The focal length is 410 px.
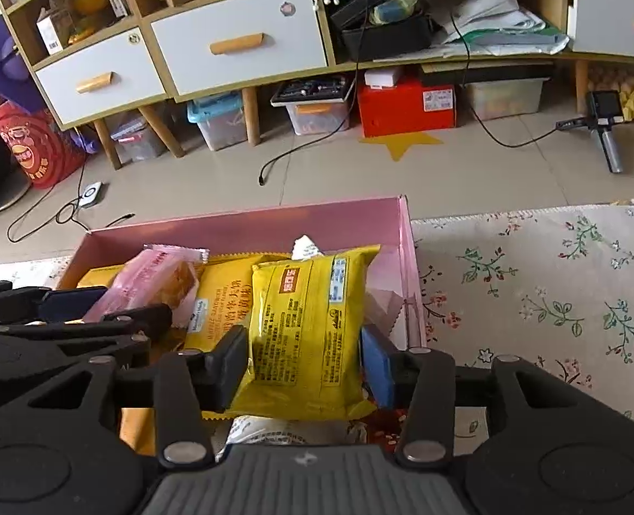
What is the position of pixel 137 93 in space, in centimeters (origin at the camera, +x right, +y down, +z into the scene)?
(-44.0, -40.1, 86.9)

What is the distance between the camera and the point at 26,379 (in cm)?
9.9

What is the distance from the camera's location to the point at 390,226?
267 millimetres

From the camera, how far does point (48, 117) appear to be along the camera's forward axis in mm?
1012

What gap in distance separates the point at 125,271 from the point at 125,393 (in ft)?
0.56

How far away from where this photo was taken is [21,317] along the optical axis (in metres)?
0.17

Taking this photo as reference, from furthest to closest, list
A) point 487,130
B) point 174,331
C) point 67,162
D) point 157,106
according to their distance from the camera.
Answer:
point 67,162
point 157,106
point 487,130
point 174,331

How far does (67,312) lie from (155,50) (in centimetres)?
80.3

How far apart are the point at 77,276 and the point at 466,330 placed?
278 mm

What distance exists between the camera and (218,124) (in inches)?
38.69

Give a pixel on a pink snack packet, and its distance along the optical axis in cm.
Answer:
(155, 278), 22.9 cm

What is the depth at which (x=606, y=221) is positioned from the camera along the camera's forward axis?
258mm

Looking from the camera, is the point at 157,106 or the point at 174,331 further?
the point at 157,106

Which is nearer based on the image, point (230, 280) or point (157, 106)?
point (230, 280)

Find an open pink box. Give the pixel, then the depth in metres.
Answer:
(252, 218), 0.268 metres

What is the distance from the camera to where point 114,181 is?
3.469ft

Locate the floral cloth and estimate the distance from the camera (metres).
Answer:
(579,305), 0.220 metres

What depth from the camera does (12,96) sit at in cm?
86.0

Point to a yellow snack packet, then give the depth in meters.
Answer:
[307,332], 0.140 meters

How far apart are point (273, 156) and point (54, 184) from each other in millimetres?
787

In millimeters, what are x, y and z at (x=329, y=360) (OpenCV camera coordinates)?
(4, 35, 134)
